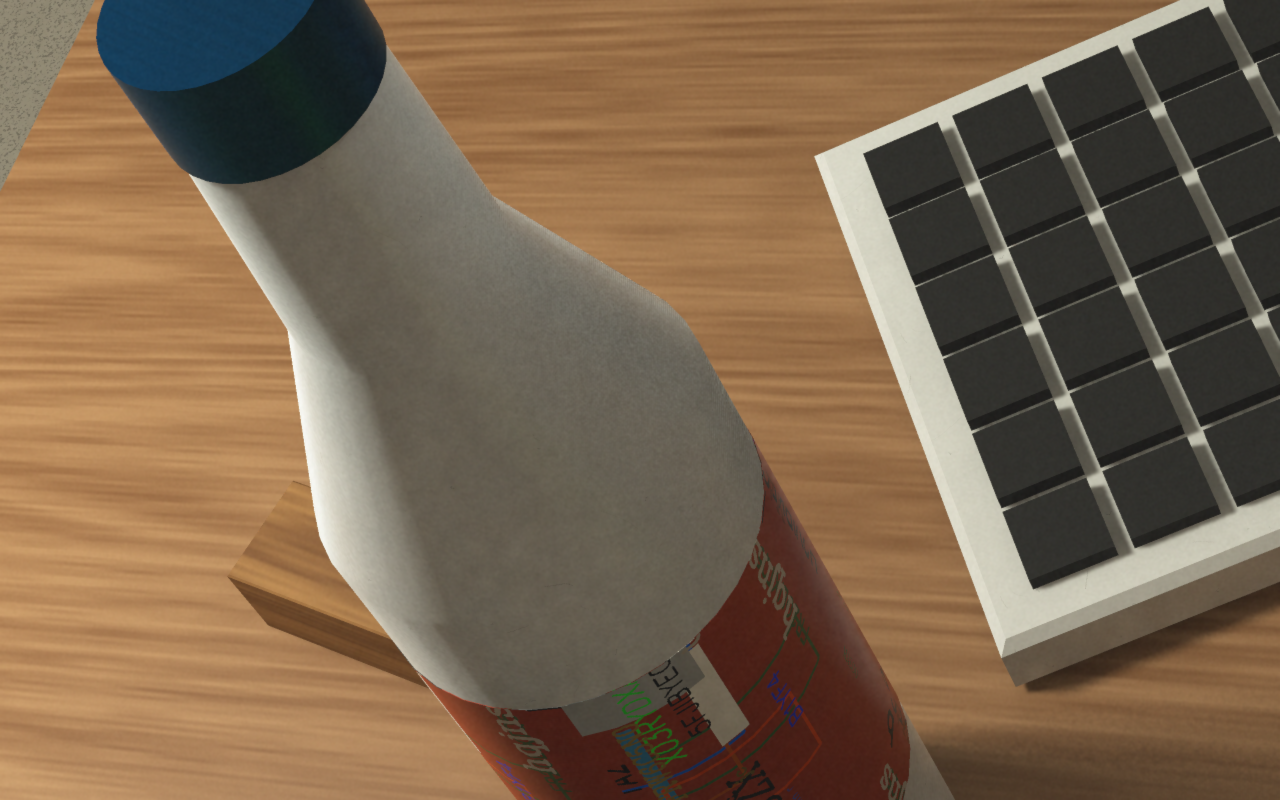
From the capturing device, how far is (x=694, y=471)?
410 millimetres

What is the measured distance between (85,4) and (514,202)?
3.987 ft

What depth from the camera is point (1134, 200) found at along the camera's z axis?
1.868ft

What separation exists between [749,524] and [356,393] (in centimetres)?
6.6

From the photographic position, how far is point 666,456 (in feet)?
1.333

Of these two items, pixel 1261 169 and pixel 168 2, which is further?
pixel 1261 169

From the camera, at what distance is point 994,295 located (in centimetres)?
56.8

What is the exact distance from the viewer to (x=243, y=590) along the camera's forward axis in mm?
593

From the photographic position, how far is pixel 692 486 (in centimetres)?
41.0

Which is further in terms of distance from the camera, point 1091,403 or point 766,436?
point 766,436

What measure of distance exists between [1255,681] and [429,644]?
0.170m

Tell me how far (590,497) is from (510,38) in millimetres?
299

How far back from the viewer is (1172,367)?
0.547 m

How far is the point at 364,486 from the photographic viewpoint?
0.400 m

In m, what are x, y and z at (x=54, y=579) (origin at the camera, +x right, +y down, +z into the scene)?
(-0.122, 0.038, 0.634)

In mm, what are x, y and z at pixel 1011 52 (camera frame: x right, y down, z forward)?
(77, -72, 626)

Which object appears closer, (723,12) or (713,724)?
(713,724)
